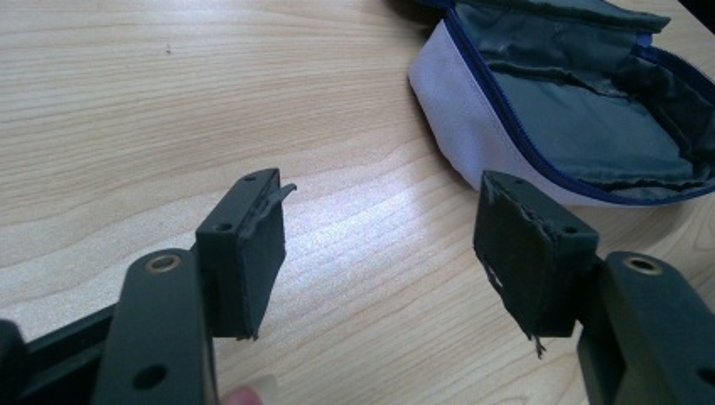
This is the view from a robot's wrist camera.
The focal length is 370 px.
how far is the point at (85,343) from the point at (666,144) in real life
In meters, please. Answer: approximately 0.343 meters
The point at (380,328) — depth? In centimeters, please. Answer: approximately 14.3 centimeters
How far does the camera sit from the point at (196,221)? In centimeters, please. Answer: approximately 14.0 centimeters
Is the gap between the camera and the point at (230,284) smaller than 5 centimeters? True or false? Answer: false
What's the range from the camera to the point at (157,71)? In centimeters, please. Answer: approximately 16.6 centimeters
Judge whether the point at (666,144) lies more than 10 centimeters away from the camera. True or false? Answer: true
